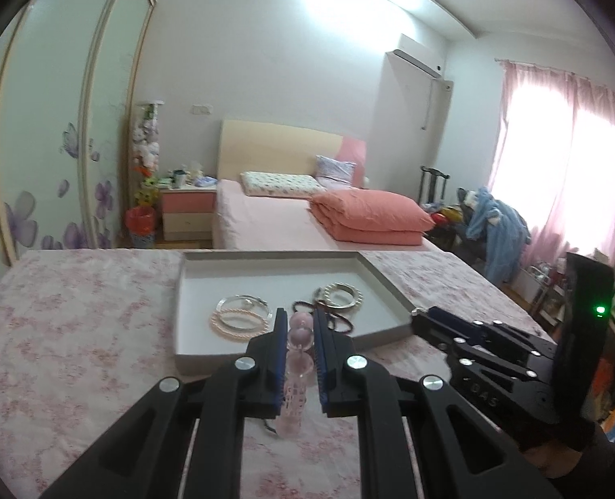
1. What's the range from the camera to the point at (386, 68)? Tell me briefly.
Close to 7.0 feet.
2. The point at (219, 278) is how far from the point at (99, 349)? Tell me briefly.
Around 0.7 feet.
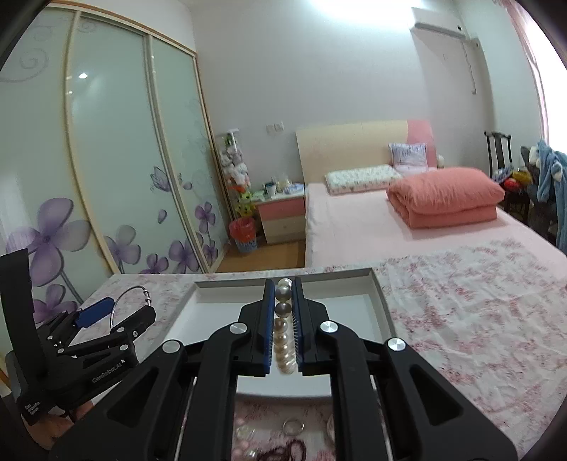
3. What's the range from the camera to the point at (287, 224)? Tell me briefly.
Close to 6.8 feet.
4. The point at (287, 192) is how far from the point at (264, 267)? Tell me briefly.
Around 2.4 feet.
